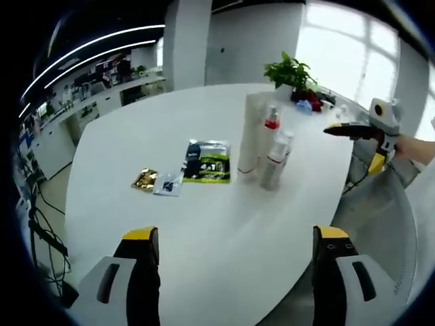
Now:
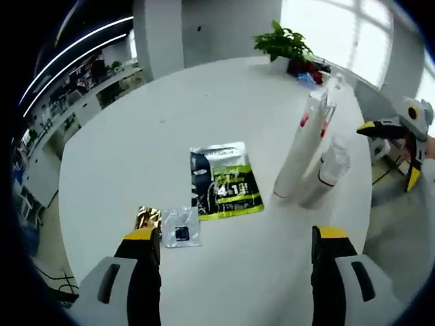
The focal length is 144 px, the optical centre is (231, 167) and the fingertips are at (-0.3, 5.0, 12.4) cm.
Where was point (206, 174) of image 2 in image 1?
[196, 156]
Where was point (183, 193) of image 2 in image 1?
[176, 163]
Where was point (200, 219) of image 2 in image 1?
[184, 180]
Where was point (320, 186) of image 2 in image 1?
[270, 164]
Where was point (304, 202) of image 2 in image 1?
[263, 182]
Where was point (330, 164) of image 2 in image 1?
[276, 146]
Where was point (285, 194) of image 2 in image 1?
[245, 169]
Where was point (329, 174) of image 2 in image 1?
[275, 153]
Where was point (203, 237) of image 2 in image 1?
[183, 191]
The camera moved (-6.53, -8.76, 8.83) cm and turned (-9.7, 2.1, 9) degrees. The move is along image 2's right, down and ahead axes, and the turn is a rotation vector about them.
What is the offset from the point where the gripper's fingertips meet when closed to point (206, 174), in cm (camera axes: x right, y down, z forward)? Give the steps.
In image 1: (196, 156)
Lens distortion: small
Without the rotation = (196, 156) rotated by (9.7, -2.1, -9) degrees = (186, 137)
Disparity in y = 137 - 174 = -37 px
Pixels from centre = 137 - 167 = -30 px
Depth = (focal length × move down - pixels from centre × move ahead) / disparity = (144 × (-8.76) - (-30) × 8.83) / (-37) = (-1261.44 - (-264.9)) / (-37) = -996.54 / (-37) = 26.9 cm
Right of the camera = (x - centre x) × depth / focal length = (206 - 231) × 26.9 / 144 = -4.7 cm
Down from the camera = (y - centre y) × depth / focal length = (174 - 167) × 26.9 / 144 = 1.3 cm
From the fingertips = (right, down, depth) - fingertips = (-4.7, 1.3, 26.9) - (-0.3, 5.0, 12.4) = (-4.4, -3.7, 14.5) cm
Would the fingertips close on that exact spot? no
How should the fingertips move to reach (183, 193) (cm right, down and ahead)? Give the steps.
In image 1: (176, 163)
Lens distortion: small
Without the rotation = (176, 163) rotated by (9.7, -2.1, -9) degrees = (167, 148)
Disparity in y = 148 - 193 = -45 px
Pixels from centre = 148 - 167 = -19 px
Depth = (focal length × move down - pixels from centre × move ahead) / disparity = (144 × (-8.76) - (-19) × 8.83) / (-45) = (-1261.44 - (-167.77)) / (-45) = -1093.67 / (-45) = 24.3 cm
Right of the camera ≈ -8.5 cm
Down from the camera ≈ 4.7 cm
From the fingertips = (right, down, depth) - fingertips = (-8.5, 4.7, 24.3) - (-0.3, 5.0, 12.4) = (-8.2, -0.3, 11.9) cm
Would the fingertips close on that exact spot? no
